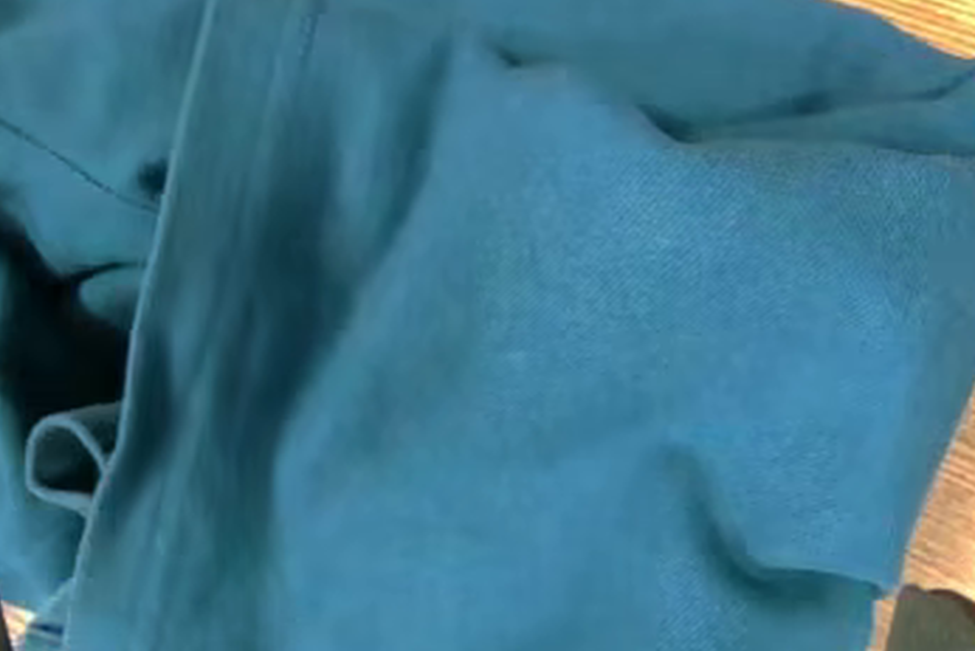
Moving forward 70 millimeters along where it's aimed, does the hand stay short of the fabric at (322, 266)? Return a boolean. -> true
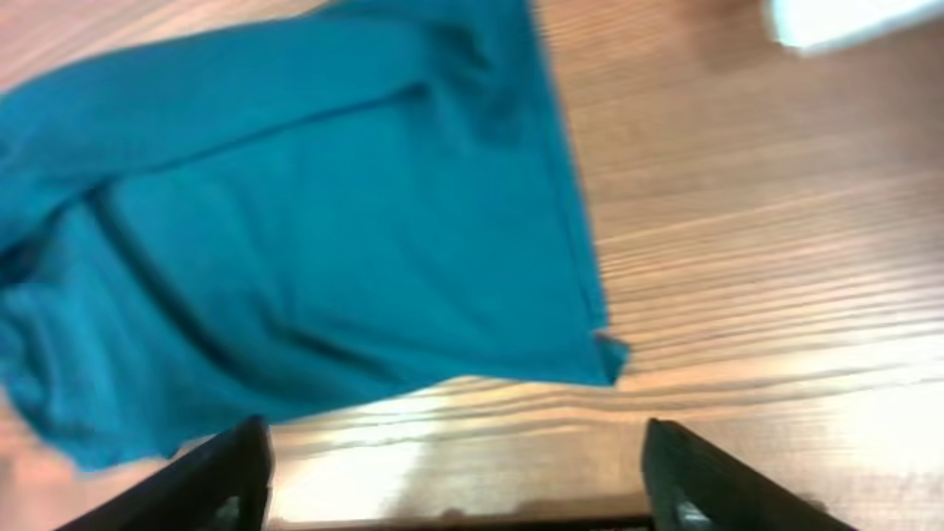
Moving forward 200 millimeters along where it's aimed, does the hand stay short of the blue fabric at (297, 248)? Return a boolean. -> true
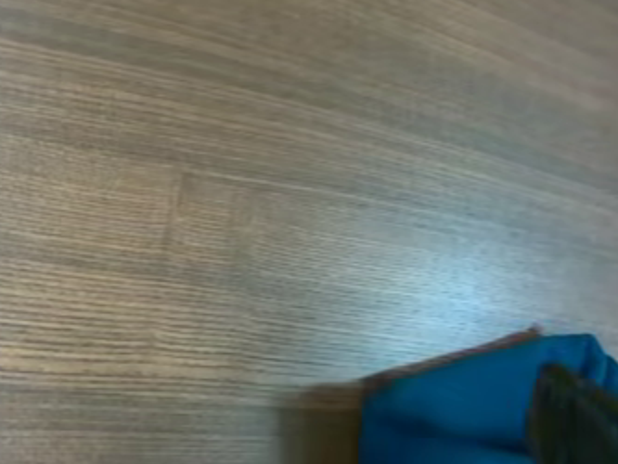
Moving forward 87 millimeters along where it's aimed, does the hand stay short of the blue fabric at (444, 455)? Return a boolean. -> true
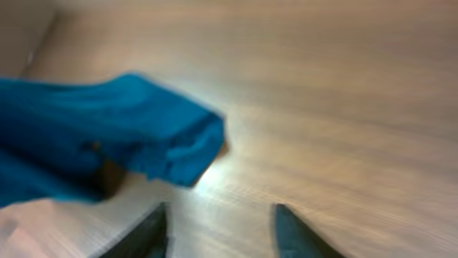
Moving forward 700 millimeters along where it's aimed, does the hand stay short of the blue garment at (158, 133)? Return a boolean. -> false
